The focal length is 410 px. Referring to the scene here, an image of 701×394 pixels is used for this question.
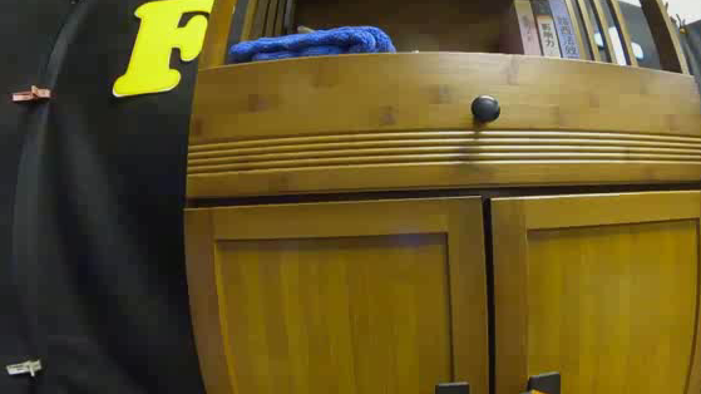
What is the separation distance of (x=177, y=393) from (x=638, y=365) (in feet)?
2.992

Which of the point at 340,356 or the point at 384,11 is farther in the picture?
the point at 384,11

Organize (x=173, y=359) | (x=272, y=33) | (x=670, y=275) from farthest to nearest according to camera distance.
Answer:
1. (x=173, y=359)
2. (x=272, y=33)
3. (x=670, y=275)

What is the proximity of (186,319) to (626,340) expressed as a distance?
2.651 ft

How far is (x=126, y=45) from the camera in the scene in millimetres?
842

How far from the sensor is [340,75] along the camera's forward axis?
370 mm

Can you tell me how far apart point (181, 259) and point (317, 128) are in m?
0.588

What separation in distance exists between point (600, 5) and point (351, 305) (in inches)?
26.70

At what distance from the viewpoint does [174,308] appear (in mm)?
787

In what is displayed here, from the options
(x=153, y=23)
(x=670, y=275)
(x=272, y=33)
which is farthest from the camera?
(x=153, y=23)

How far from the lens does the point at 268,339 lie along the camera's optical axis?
35.1cm

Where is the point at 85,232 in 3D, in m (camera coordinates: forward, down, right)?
(0.783, 0.083, -0.622)

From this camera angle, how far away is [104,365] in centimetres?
75.4

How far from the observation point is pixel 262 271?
0.357 metres

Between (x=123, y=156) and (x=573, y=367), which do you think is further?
(x=123, y=156)

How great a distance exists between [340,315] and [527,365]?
185 mm

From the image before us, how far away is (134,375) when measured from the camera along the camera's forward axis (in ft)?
2.514

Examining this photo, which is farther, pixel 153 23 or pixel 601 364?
pixel 153 23

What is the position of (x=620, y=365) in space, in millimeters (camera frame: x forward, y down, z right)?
(303, 195, 265)

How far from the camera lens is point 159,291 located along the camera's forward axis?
78.8cm

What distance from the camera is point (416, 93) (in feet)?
1.177

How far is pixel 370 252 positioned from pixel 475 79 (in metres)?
0.209

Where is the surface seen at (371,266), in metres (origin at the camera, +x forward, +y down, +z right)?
(0.348, 0.070, 0.018)
